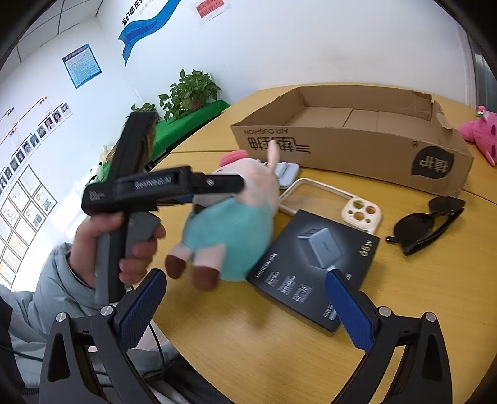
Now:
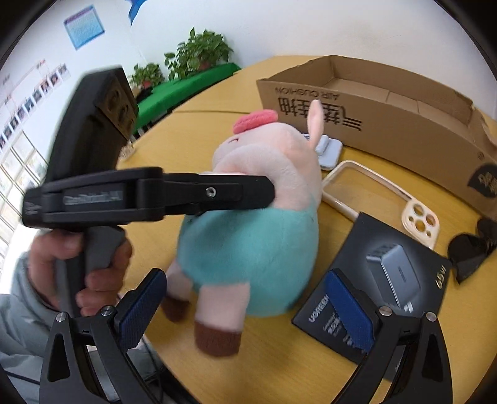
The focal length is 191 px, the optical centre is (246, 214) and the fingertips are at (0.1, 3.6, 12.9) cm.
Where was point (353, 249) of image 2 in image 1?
[290, 232]
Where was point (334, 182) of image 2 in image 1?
[290, 197]
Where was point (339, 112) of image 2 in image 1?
[291, 142]
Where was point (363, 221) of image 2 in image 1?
[299, 215]
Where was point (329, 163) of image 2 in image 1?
[286, 183]
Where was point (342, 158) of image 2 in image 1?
[298, 177]
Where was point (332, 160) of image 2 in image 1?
[289, 180]
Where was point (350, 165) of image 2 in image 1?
[303, 181]
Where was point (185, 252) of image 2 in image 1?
[188, 233]
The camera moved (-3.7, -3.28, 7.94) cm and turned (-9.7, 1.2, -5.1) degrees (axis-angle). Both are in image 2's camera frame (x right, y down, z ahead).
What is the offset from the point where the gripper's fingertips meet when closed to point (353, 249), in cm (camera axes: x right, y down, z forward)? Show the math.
In image 1: (290, 232)
Lens distortion: too large to triangulate
Depth by eye ~ 11.4 cm
Right of the camera ~ 7.3 cm
Down from the camera ~ 2.4 cm
From the fingertips = (right, down, depth) - fingertips = (7.3, 2.4, 11.4) - (0.1, 3.6, 12.9) = (7.2, -1.2, -1.5) cm
Between the fingers? no
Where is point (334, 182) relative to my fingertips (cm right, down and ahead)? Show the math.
In image 1: (290, 197)
Lens distortion: too large to triangulate
Depth by eye ~ 20.1 cm
Right of the camera ~ 10.1 cm
Down from the camera ~ -3.6 cm
From the fingertips = (right, down, depth) - fingertips = (10.1, -3.6, 20.1) - (0.1, 3.6, 12.9) = (10.0, -7.2, 7.2) cm
Between the fingers? no
